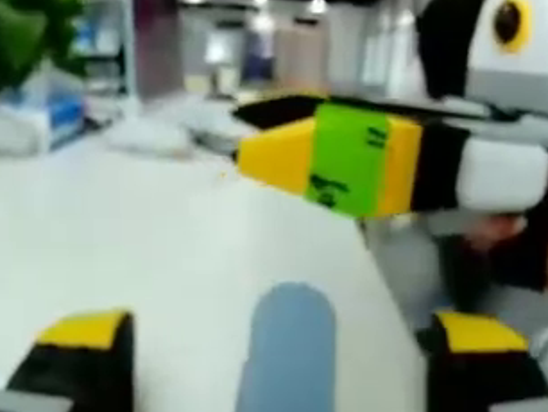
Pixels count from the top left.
### Camera-to-point at [260, 196] range? Reply in plain English.
Somewhere near 13.6 inches.

### Camera-to-point at [325, 8] range? Reply in plain English.
Somewhere near 221.3 inches.

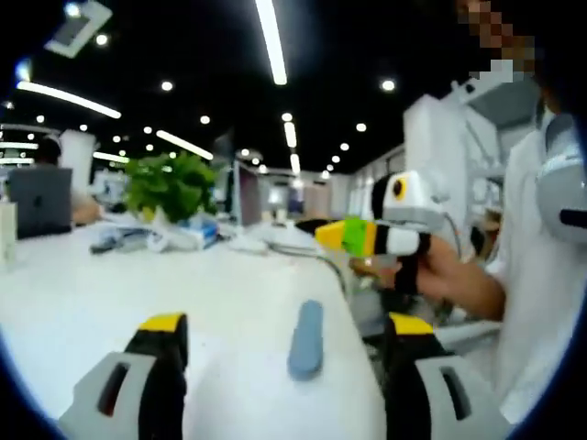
### Camera-to-point at [175, 90] range? Reply in plain English.
Somewhere near 96.7 inches.

### Camera-to-point at [313, 259] range? Reply in plain English.
Somewhere near 19.9 inches.

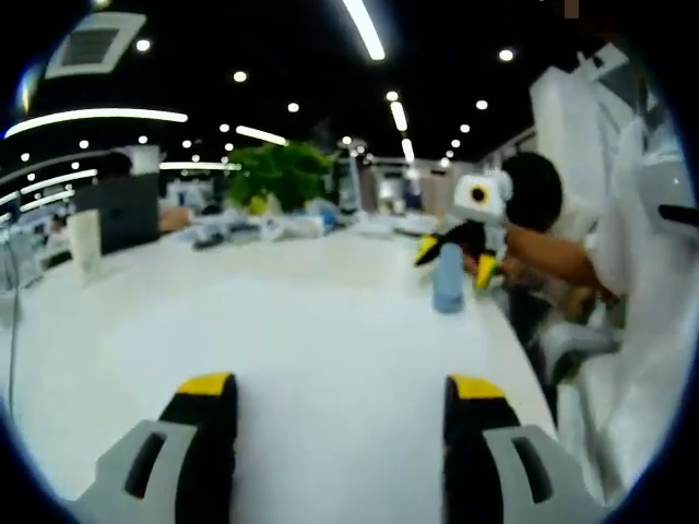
### Camera-to-point at [156, 186] range? Reply in plain English.
Somewhere near 20.6 inches.

### Camera-to-point at [192, 161] range? Reply in plain English.
Somewhere near 172.4 inches.

